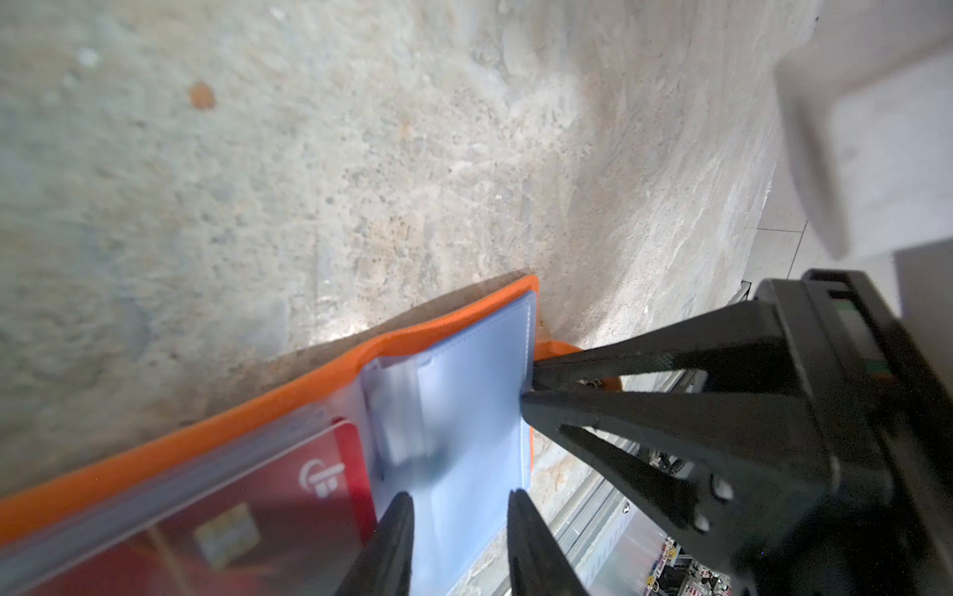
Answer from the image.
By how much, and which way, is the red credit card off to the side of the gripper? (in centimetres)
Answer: Around 3.7 cm left.
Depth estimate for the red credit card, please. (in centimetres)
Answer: Estimated at 6.7 cm.
